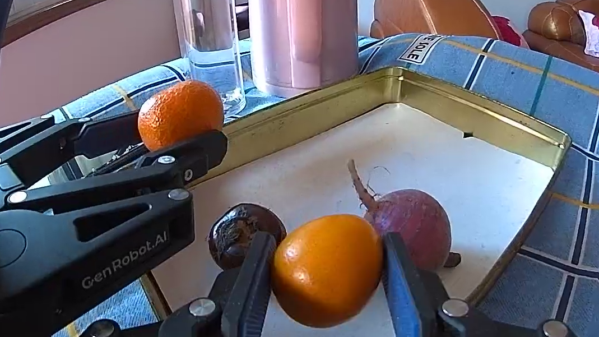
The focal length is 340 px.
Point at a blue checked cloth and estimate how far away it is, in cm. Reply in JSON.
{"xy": [584, 228], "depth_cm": 20.2}
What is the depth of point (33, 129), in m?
0.130
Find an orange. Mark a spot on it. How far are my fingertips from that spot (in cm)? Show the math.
Where the fingertips would meet: pixel (328, 247), depth ≈ 12.9 cm
Orange: pixel (328, 263), depth ≈ 9.8 cm
Forward = object depth − fingertip depth = 9.8 − 12.9 = -3.1 cm
Right of the fingertips ≈ 0.0 cm
Down from the fingertips ≈ -0.4 cm
Straight-line distance = √(forward² + right² + down²) = √((-3.1)² + 0.0² + (-0.4)²) = 3.1 cm
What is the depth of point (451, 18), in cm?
111.8
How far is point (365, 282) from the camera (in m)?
0.099
